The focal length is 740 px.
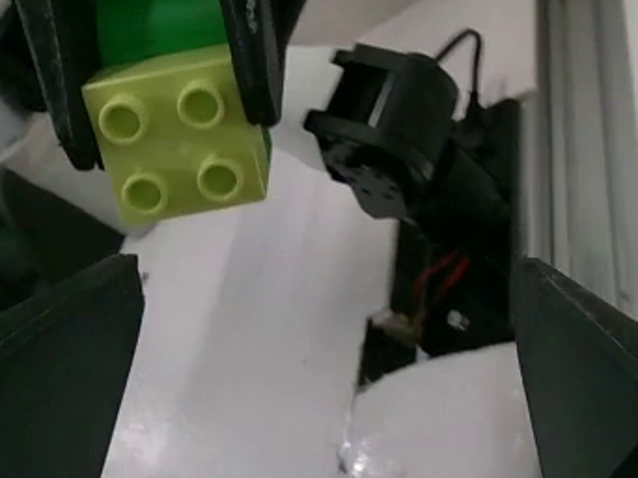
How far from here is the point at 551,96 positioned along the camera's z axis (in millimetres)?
543

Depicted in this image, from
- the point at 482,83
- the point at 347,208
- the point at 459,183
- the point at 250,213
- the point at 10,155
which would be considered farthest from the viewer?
the point at 10,155

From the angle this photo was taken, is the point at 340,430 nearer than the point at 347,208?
Yes

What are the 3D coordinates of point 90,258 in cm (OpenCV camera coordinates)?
(-61.4, 4.9, 201.2)

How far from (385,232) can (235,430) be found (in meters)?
0.196

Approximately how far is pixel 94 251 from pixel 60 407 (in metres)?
1.999

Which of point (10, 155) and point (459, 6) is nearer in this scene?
point (459, 6)

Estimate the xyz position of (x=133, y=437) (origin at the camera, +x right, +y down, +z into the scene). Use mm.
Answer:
(-172, 183, 705)

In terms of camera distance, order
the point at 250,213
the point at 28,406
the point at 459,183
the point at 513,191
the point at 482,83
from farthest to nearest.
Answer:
the point at 250,213 > the point at 482,83 > the point at 513,191 > the point at 459,183 > the point at 28,406

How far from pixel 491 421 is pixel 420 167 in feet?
0.490

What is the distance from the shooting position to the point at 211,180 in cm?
15.8

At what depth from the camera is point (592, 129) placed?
0.494 meters

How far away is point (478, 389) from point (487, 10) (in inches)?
13.97

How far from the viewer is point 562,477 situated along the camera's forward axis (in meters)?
0.114

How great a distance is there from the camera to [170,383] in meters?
0.706

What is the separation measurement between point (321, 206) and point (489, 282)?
0.781 feet

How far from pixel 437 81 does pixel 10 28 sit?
0.887 feet

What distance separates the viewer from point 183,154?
15.5 centimetres

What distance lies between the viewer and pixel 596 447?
98 mm

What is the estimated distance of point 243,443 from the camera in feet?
1.911

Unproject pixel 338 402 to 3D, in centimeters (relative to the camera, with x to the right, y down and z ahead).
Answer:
(1.4, 11.5, 53.0)

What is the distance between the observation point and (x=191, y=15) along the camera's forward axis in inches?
6.45

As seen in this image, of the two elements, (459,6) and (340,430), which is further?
(459,6)
